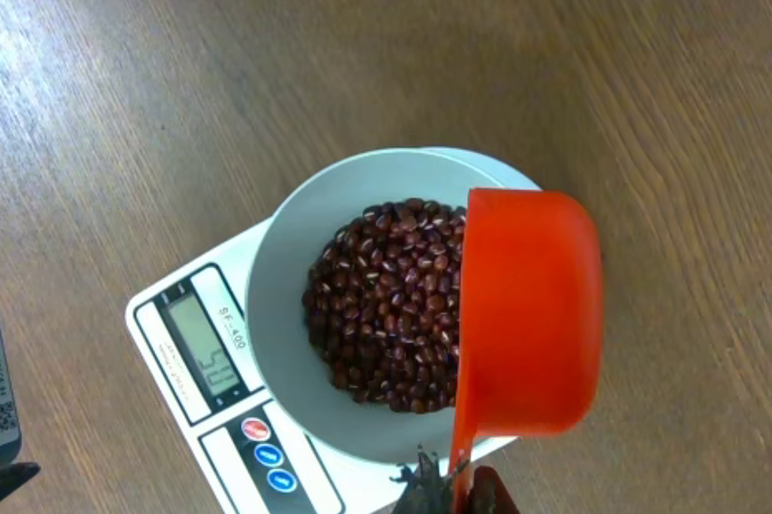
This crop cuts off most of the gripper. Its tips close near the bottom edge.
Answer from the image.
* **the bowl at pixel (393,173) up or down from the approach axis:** up
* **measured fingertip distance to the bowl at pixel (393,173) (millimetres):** 153
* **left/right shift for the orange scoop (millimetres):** right 12
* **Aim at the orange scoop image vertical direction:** up
